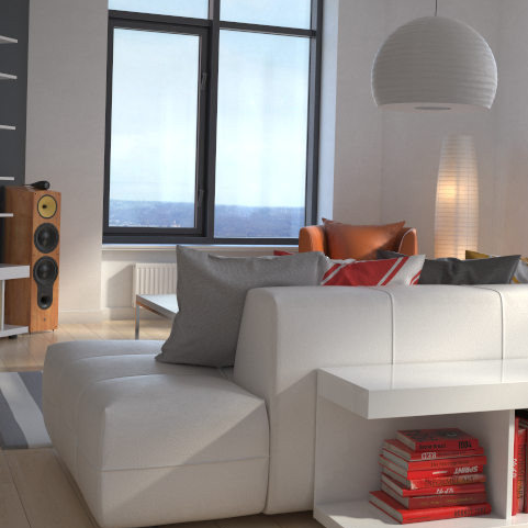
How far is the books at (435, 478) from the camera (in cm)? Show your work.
Edges: (382, 474), (485, 480)
Real size ≈ 31.6 cm
Size in pixels = sqrt((485 - 382)^2 + (480 - 474)^2) = 103 px
Focal length ≈ 970 px
Depth = focal length * real size / size in pixels = 970 * 31.6 / 103 = 297.6 cm
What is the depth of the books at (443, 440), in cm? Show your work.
Edges: (399, 440), (475, 437)
Real size ≈ 23.6 cm
Size in pixels = sqrt((475 - 399)^2 + (440 - 437)^2) = 76 px
Depth = focal length * real size / size in pixels = 970 * 23.6 / 76 = 301.2 cm
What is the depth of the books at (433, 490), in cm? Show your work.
Edges: (382, 482), (484, 492)
Real size ≈ 31.4 cm
Size in pixels = sqrt((484 - 382)^2 + (492 - 482)^2) = 102 px
Depth = focal length * real size / size in pixels = 970 * 31.4 / 102 = 298.6 cm
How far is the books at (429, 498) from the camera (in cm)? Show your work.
Edges: (381, 488), (486, 501)
Real size ≈ 32.6 cm
Size in pixels = sqrt((486 - 381)^2 + (501 - 488)^2) = 106 px
Depth = focal length * real size / size in pixels = 970 * 32.6 / 106 = 298.3 cm
